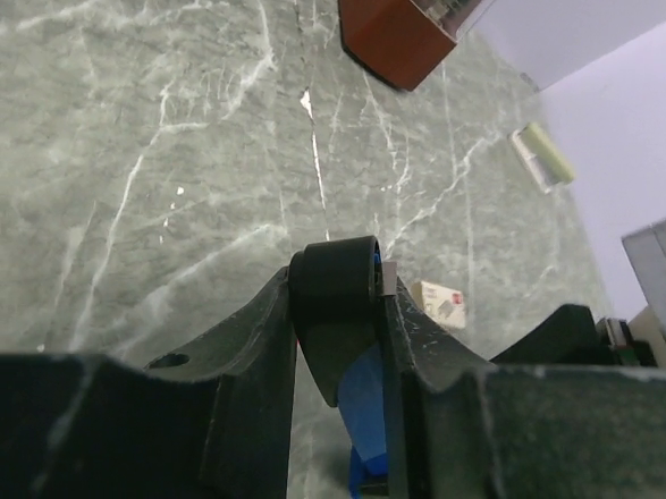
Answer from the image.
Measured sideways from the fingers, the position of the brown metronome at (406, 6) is 39 mm right.
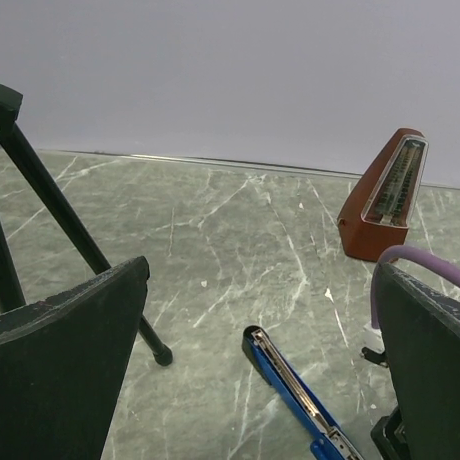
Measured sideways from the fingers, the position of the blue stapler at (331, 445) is 61 mm right.
